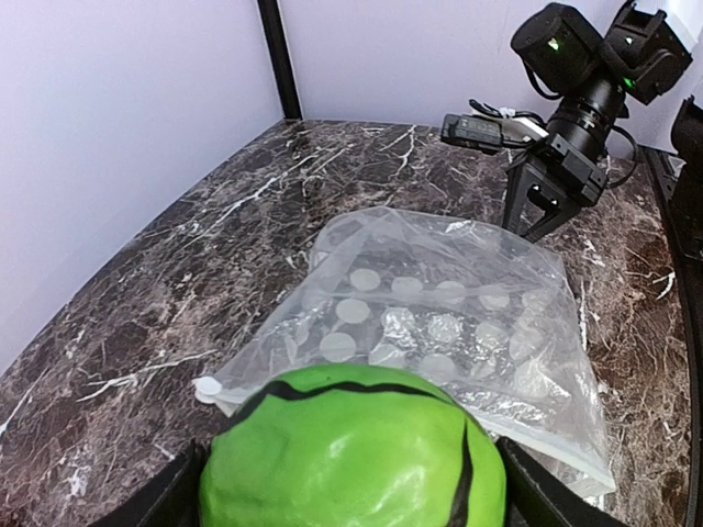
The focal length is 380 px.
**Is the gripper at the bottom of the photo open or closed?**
It looks partly open, with its jaws on either side of a rounded object.

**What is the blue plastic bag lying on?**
The bag is clear, not blue; it's on a dark marbled surface.

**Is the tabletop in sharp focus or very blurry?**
Fairly sharp, with some grain

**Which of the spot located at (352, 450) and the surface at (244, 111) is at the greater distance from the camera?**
The surface at (244, 111).

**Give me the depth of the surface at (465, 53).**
About 0.57 m.

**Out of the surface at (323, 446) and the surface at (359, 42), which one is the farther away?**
The surface at (359, 42).

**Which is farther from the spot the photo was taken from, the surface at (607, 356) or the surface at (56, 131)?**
The surface at (56, 131).

